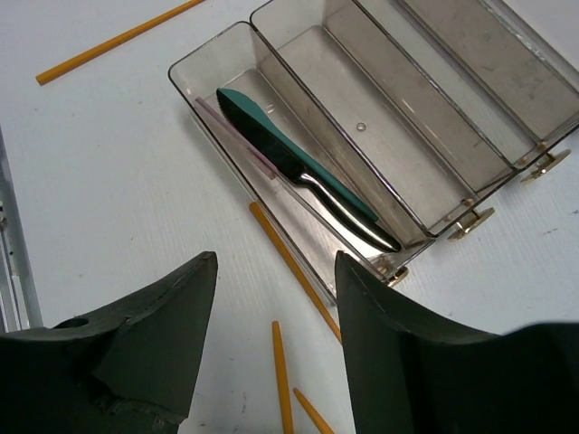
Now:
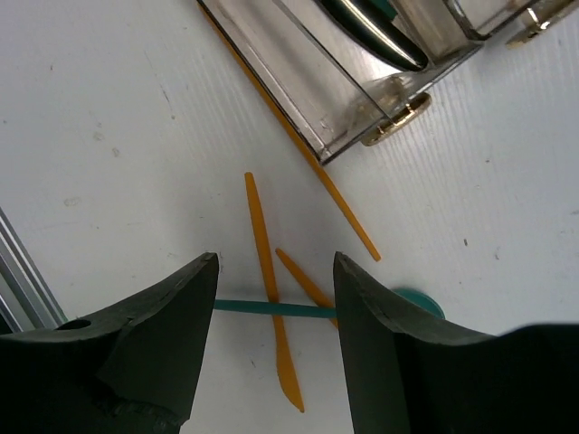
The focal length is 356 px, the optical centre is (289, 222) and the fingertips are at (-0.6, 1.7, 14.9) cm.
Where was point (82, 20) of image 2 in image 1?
[164, 209]
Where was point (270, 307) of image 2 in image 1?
out of view
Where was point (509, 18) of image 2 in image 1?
[447, 226]
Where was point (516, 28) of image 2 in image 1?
[451, 231]
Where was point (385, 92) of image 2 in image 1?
[378, 265]
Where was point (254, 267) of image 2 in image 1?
[274, 407]
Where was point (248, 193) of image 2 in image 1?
[273, 338]
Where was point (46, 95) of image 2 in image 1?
[122, 257]
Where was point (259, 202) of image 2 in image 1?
[282, 346]
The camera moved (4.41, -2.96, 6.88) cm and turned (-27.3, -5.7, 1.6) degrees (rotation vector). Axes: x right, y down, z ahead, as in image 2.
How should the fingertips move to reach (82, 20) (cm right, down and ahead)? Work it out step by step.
In image 1: (164, 209)
Lens distortion: small
Corrected for the turn = (164, 209) rotated by (27.3, 5.7, -1.6) degrees = (186, 29)
Disparity in x = 186 − 82 = 104 px
Pixels from centre = 186 − 289 = -103 px
Depth = (focal length × move right − pixels from centre × move ahead) / disparity = (356 × 4.41 − (-103) × 6.88) / 104 = (1569.96 − (-708.64)) / 104 = 2278.6 / 104 = 21.9 cm
Right of the camera ≈ -12.9 cm
Down from the camera ≈ -12.6 cm
Offset = (right, down, depth) − fingertips = (-12.9, -12.6, 21.9) − (-0.6, 1.7, 14.9) = (-12.3, -14.3, 7.0) cm
Is that point where the fingertips would close? no
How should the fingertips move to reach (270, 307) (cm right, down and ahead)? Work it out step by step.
In image 1: out of view, so can't triangulate
Depth ≈ 24.0 cm
Right of the camera = (x − centre x) × depth / focal length = (270 − 289) × 24.0 / 356 = -1.3 cm
Down from the camera = (y − centre y) × depth / focal length = (307 − 222) × 24.0 / 356 = 5.7 cm
Offset = (right, down, depth) − fingertips = (-1.3, 5.7, 24.0) − (-0.6, 1.7, 14.9) = (-0.7, 4.0, 9.1) cm
Is that point where the fingertips would close? no
